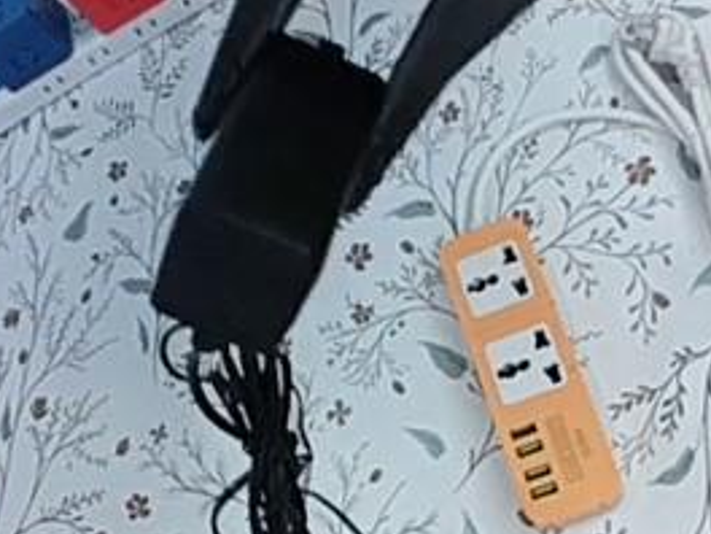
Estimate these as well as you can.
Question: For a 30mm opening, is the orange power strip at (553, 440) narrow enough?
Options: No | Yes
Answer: No

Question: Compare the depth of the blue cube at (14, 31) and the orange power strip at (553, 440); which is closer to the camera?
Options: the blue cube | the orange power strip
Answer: the orange power strip

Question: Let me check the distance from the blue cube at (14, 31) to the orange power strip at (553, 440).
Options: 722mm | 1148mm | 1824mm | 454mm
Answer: 454mm

